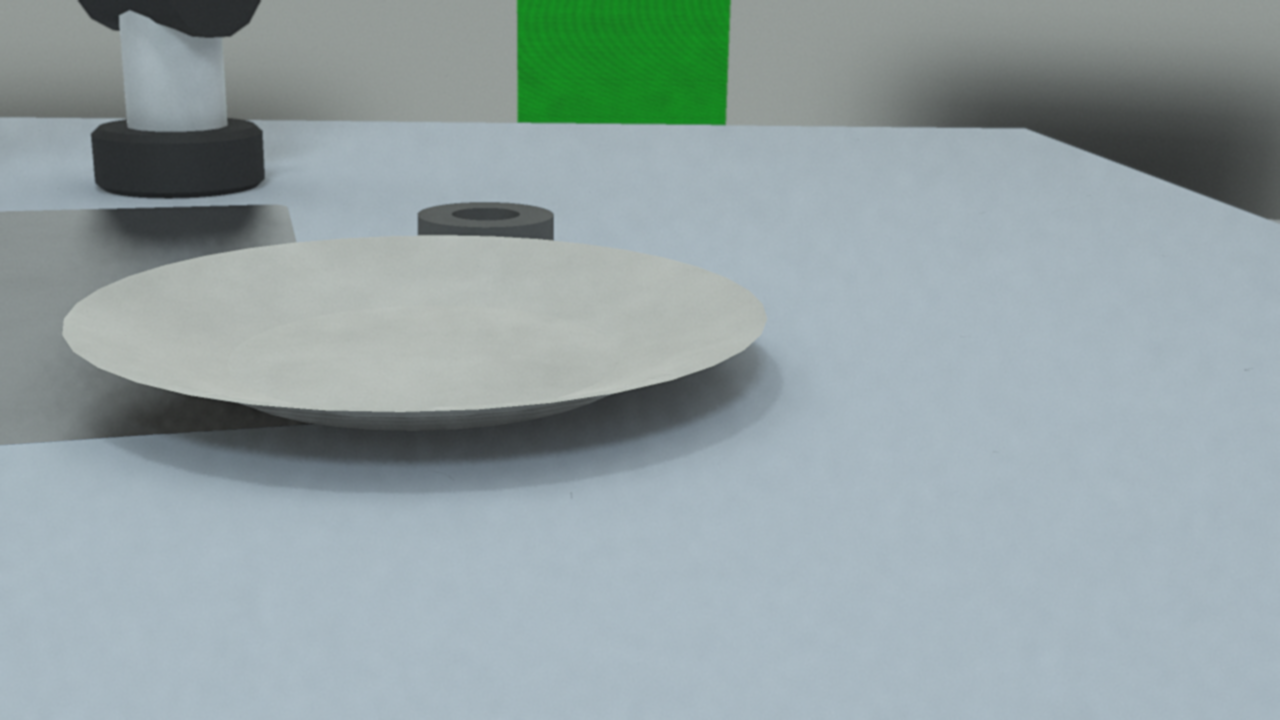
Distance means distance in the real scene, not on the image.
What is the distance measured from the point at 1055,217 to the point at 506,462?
48.5 cm

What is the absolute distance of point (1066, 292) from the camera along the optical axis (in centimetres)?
62.3

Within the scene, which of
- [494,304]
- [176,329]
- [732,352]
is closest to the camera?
[732,352]

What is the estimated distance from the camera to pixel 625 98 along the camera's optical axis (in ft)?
12.12

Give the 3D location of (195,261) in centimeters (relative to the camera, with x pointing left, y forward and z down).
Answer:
(17.0, 54.6, -3.8)

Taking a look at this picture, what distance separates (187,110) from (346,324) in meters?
0.33

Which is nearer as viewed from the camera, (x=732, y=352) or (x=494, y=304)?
(x=732, y=352)

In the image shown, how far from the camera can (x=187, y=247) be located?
0.67 meters

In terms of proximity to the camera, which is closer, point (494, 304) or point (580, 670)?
point (580, 670)

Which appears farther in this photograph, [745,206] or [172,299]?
[745,206]

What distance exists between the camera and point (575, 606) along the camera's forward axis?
32.1 centimetres

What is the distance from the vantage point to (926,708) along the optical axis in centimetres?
28.1

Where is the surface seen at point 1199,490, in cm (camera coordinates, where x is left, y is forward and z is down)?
(-15.6, 39.8, 3.6)

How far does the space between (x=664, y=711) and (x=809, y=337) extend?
0.28m

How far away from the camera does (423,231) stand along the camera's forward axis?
652mm

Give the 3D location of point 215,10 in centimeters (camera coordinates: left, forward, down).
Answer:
(23.3, 78.2, -19.1)

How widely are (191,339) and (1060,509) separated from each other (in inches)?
11.45

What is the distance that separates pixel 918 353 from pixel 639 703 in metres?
0.27

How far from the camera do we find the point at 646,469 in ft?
1.33

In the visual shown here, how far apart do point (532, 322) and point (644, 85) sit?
3225 millimetres

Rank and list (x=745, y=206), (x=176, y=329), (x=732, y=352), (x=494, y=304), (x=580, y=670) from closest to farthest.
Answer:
(x=580, y=670) → (x=732, y=352) → (x=176, y=329) → (x=494, y=304) → (x=745, y=206)

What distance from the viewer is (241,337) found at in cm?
50.7

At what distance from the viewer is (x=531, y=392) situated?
0.46 m
